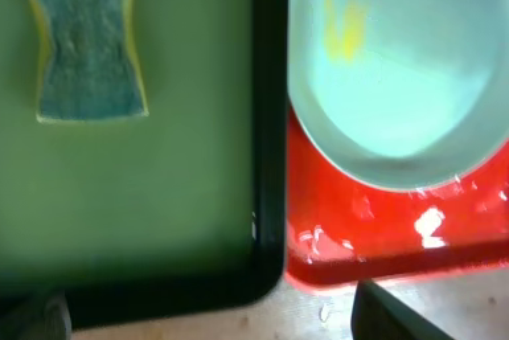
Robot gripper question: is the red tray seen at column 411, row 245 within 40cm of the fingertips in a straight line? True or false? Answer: True
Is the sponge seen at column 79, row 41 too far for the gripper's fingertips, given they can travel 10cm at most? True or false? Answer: True
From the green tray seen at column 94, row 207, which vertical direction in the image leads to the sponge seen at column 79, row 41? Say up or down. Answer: up
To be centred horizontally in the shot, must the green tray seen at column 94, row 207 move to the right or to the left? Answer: right
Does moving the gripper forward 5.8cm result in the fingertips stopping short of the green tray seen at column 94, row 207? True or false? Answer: True
